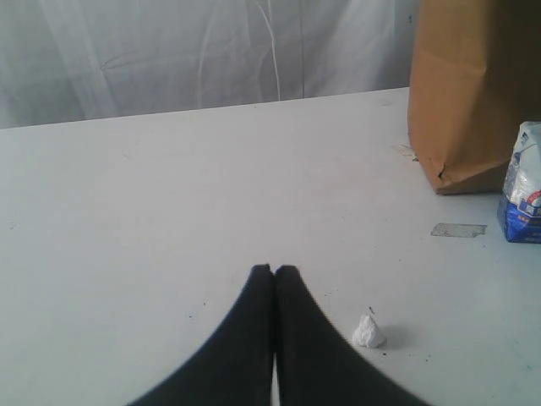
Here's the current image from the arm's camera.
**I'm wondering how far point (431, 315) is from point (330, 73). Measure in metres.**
0.592 metres

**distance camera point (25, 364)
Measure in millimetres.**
300 millimetres

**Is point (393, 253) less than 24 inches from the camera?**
Yes

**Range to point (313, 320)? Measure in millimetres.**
86 millimetres

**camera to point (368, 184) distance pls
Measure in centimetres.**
47.5 centimetres

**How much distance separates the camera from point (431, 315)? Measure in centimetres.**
31.4 centimetres

